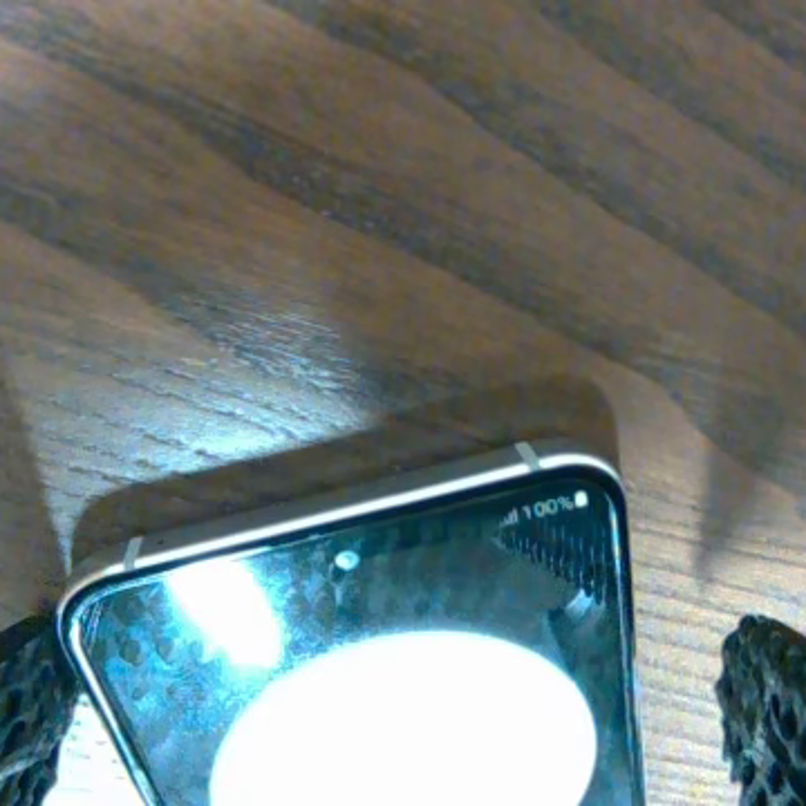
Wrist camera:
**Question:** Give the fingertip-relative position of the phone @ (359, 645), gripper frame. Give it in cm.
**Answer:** 0.5 to the left, 0.3 up, 0.0 back

